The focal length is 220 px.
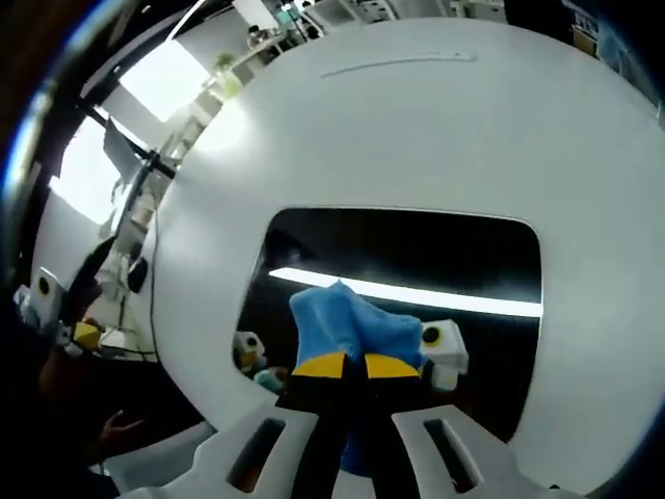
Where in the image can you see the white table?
(583,156)

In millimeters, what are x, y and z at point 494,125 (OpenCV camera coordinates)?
(155, -133, 157)

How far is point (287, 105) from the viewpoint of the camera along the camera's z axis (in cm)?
32.7

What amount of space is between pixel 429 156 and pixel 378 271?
4.54 inches

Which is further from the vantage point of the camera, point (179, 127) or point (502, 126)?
point (179, 127)

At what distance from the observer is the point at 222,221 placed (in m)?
0.256

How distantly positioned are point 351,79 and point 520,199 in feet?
1.062

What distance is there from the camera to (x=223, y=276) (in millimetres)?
217

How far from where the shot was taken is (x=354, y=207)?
0.175 meters

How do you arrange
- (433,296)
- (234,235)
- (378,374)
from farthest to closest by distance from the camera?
1. (234,235)
2. (433,296)
3. (378,374)

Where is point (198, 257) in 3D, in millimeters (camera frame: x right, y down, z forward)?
(-199, 4, 254)

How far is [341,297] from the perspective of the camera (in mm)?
123

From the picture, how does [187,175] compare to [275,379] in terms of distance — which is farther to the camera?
[187,175]

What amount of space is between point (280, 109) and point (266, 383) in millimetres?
420

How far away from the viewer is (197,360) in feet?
0.631

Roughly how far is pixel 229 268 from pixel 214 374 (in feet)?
0.390

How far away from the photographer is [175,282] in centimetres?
26.4

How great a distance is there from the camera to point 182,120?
2.985m
